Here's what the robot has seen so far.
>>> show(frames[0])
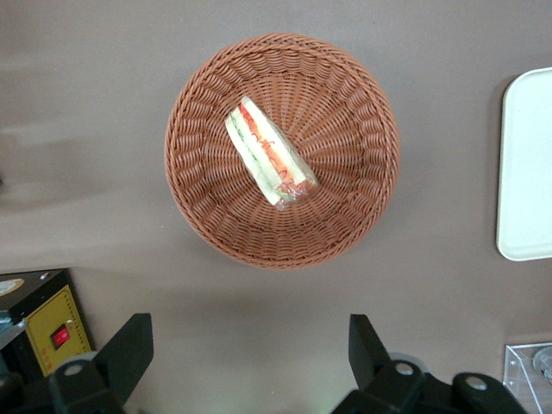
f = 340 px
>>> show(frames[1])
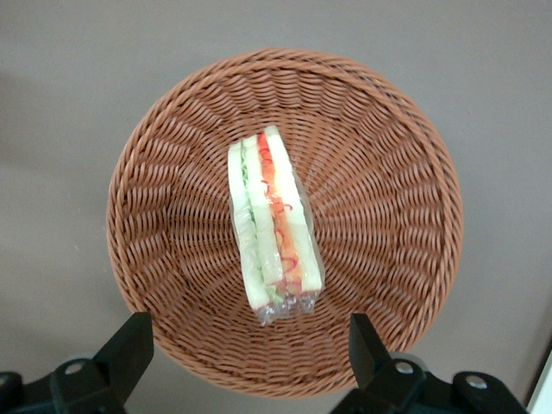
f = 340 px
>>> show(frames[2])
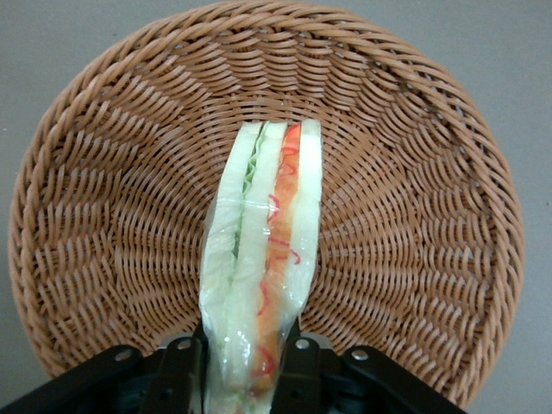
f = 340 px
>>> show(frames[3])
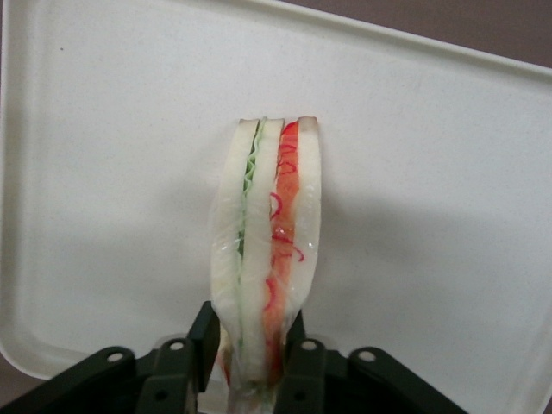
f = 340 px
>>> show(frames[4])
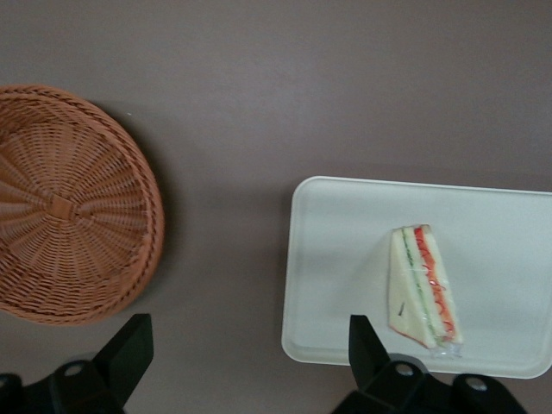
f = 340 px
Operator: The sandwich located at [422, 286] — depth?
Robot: 38.8 centimeters
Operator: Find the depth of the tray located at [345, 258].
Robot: 44.9 centimeters
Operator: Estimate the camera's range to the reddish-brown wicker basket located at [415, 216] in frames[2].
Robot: 22.6 centimeters
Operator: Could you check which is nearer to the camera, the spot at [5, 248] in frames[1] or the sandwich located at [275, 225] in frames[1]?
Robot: The sandwich located at [275, 225] in frames[1]
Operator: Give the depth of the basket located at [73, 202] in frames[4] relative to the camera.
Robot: 42.9 centimeters
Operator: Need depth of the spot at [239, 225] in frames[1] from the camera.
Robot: 23.1 centimeters
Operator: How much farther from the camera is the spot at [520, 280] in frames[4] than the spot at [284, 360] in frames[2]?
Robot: 33.7 centimeters
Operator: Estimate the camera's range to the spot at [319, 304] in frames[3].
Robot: 22.5 centimeters
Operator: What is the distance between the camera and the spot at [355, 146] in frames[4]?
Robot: 41.8 centimeters
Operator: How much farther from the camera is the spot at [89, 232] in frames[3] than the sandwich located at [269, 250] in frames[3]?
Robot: 7.7 centimeters
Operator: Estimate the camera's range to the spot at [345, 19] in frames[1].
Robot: 30.1 centimeters
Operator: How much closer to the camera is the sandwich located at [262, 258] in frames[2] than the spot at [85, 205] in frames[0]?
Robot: 36.8 centimeters
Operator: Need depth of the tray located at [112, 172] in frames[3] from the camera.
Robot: 21.0 centimeters
